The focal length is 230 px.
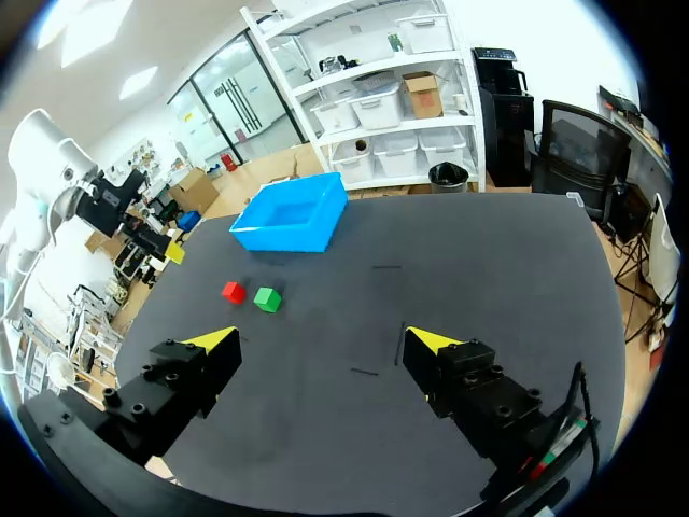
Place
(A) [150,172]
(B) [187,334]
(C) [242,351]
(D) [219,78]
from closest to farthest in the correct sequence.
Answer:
(C) [242,351] < (B) [187,334] < (D) [219,78] < (A) [150,172]

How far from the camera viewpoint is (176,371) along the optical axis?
0.064m

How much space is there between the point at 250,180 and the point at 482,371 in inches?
135.23

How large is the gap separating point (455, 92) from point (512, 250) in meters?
1.592

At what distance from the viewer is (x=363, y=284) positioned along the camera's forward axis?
337 millimetres

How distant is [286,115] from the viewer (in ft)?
10.169

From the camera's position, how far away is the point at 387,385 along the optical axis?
0.738 ft

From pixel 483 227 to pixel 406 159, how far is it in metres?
1.218

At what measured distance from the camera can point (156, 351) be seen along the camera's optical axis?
6.5 centimetres

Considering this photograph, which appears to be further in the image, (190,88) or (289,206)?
(190,88)

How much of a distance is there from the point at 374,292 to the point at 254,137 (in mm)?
4090

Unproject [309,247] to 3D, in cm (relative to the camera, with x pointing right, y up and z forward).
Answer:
(-4.1, 0.8, 41.8)

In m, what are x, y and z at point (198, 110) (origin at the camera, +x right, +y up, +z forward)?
(-2.583, 2.745, 3.229)

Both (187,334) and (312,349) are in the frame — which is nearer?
(312,349)

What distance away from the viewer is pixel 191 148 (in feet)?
12.842

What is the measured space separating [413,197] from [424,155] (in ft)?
3.900

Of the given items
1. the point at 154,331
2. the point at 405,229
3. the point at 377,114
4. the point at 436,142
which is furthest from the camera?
the point at 436,142

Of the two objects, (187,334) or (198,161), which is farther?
(198,161)

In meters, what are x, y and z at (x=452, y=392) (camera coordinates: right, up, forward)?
(0.045, -0.052, 0.064)

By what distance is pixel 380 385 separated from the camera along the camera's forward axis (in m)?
0.228

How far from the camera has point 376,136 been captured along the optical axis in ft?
4.677

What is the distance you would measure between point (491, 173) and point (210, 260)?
180.5cm

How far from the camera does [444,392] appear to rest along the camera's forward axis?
0.231 feet
